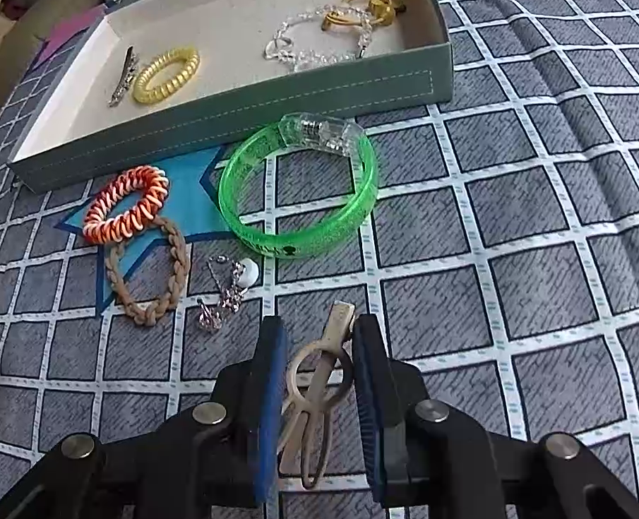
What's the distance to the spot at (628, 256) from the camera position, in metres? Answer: 0.143 metres.
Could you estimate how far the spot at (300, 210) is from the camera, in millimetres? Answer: 195 millimetres.
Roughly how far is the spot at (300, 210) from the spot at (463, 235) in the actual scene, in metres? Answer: 0.073 metres.
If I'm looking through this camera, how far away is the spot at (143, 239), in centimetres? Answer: 21.3 centimetres.
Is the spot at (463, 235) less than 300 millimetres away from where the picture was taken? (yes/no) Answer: Yes.
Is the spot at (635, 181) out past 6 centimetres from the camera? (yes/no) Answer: Yes.
